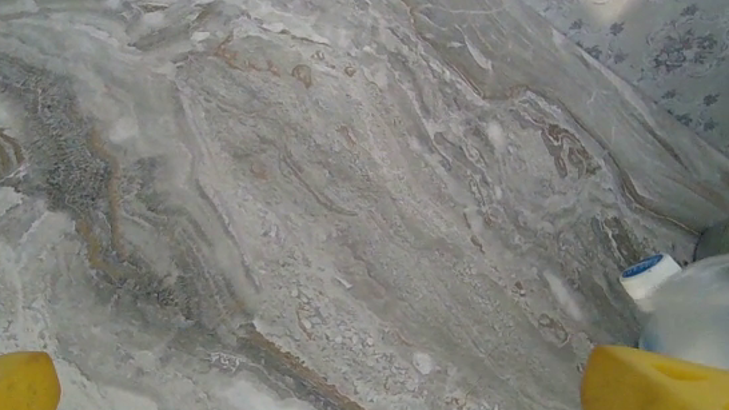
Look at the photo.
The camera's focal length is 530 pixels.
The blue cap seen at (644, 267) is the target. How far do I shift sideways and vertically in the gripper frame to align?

right 18.5 centimetres, down 9.8 centimetres

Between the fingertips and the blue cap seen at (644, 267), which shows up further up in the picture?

the blue cap seen at (644, 267)

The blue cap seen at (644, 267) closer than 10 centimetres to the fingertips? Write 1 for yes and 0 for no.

0

